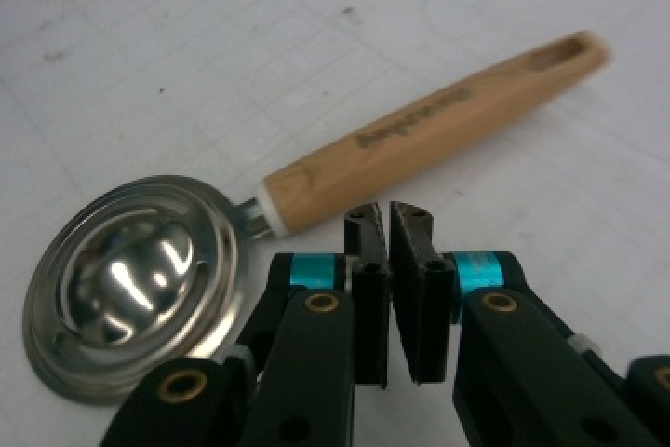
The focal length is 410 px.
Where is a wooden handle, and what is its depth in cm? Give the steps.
Position in the image: (436, 125)
Edges: (420, 101), (448, 156)
Size in the image = sqrt((448 - 420)^2 + (156 - 101)^2) = 62 px
Actual size ≈ 2.0 cm
Distance from the camera = focal length * actual size / size in the image = 410 * 2.0 / 62 = 13.2 cm
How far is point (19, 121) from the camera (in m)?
0.166
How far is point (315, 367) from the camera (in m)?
0.054
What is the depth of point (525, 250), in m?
0.126
